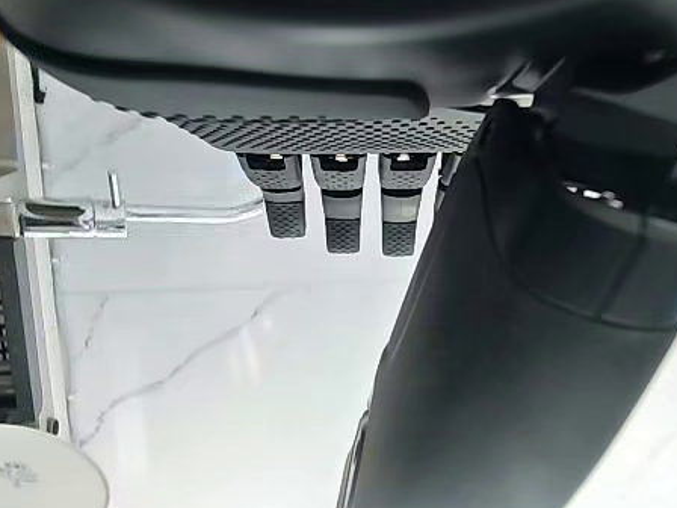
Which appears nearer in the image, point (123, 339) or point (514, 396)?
point (514, 396)

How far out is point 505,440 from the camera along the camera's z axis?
0.07 meters

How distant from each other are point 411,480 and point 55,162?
57.6 centimetres

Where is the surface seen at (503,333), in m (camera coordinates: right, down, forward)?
(0.024, 0.012, 0.066)

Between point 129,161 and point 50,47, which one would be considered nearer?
point 50,47

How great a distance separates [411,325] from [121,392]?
0.67m

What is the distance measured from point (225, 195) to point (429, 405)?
21.07 inches

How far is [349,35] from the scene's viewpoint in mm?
54

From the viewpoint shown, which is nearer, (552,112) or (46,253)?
(552,112)

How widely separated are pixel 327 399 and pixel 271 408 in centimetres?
8.3

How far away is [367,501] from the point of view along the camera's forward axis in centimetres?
9.1

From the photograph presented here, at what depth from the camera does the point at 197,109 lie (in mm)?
78

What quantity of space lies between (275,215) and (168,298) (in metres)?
0.52

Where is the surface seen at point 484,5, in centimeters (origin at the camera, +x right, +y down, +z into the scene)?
(1.6, -2.8, 4.8)

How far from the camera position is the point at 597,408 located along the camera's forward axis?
6.7 centimetres

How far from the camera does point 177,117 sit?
8.4 centimetres

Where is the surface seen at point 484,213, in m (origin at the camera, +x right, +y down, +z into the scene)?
(0.021, -0.006, 0.063)

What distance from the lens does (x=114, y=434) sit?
669mm

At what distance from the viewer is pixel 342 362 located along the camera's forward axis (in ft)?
2.30

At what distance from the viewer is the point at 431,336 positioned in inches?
2.94
